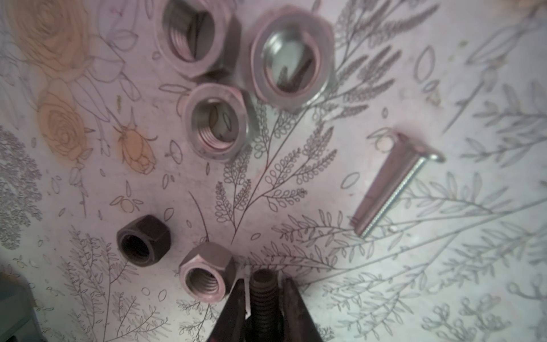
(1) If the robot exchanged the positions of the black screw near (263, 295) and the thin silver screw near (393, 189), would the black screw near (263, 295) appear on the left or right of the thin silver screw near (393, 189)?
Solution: right
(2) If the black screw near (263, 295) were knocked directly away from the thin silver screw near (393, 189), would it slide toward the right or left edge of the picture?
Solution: left
